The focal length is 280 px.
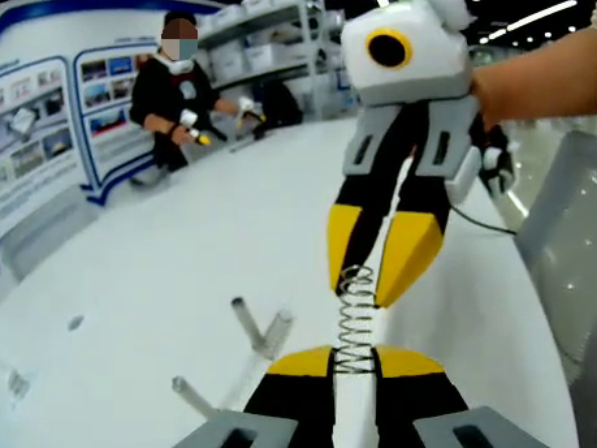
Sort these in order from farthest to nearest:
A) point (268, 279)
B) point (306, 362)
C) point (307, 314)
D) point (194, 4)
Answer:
point (194, 4) → point (268, 279) → point (307, 314) → point (306, 362)

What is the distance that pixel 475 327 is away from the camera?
0.626 ft

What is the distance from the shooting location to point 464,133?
0.405 ft

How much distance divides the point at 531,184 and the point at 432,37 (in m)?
2.452

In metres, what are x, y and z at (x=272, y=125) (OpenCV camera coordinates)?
(-0.233, -0.803, 2.179)

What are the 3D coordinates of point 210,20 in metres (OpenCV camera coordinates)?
(-0.996, -2.001, 2.129)

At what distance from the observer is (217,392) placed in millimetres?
200

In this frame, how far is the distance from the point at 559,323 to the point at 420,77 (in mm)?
261

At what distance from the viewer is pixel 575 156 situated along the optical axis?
0.583 ft

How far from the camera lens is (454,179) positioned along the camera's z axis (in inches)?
4.65

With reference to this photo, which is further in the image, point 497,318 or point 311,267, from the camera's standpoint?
point 311,267

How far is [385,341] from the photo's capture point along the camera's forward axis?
21.1 cm

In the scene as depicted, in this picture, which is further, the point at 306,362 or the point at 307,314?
the point at 307,314

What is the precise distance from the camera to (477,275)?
24.2 cm

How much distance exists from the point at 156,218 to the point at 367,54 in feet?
2.191

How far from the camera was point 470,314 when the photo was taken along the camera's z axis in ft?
0.673

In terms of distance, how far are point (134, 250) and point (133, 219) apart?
26.1cm

